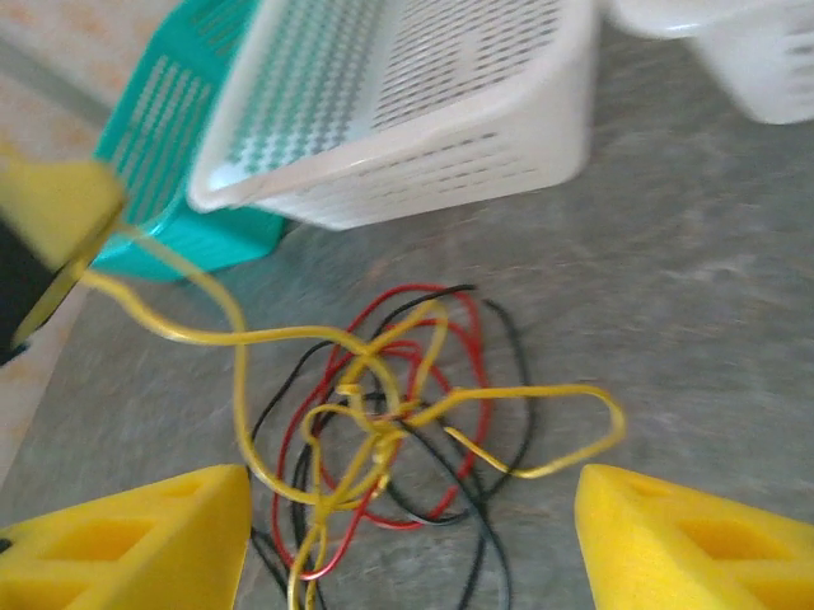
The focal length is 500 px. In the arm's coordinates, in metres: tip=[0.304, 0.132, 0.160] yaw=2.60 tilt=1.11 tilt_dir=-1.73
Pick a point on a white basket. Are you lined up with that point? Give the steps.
White basket: at (365, 111)
Going straight down, the gripper lands at: (632, 538)
Gap right in the image: about -0.141 m
Gap up in the image: about 0.333 m
Image right, in the arm's axes = (cos(yaw), sin(yaw)) = (cos(2.60), sin(2.60)) = (-0.857, 0.516)
Image up, in the arm's axes = (-sin(yaw), cos(yaw)) = (-0.516, -0.857)
Move = gap right * image right + gap up * image up = -0.141 * (-0.857, 0.516) + 0.333 * (-0.516, -0.857) = (-0.051, -0.358) m
Goal = tip + move = (0.304, 0.132) + (-0.051, -0.358) = (0.253, -0.226) m
Length of the move = sqrt((-0.051)^2 + (-0.358)^2) = 0.362 m
Lined up (within 0.02 m)? 0.362 >= 0.02, so no
